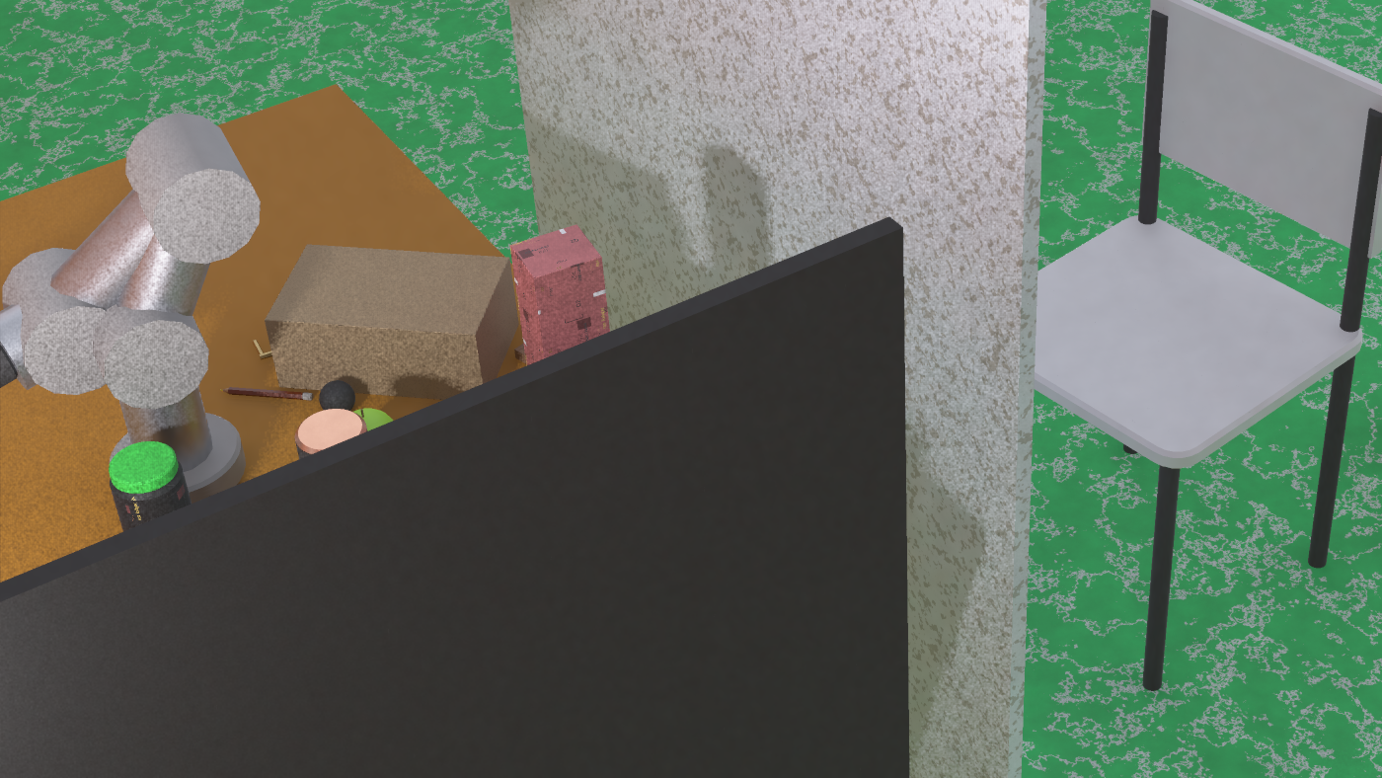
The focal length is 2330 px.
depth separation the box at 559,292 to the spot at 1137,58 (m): 2.35
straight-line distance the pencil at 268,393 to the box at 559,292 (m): 0.38
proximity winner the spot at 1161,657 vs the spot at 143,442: spot at 143,442
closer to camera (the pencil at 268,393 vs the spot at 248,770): spot at 248,770
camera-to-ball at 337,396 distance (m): 2.56
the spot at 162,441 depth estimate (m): 2.44
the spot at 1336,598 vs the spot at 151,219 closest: spot at 151,219
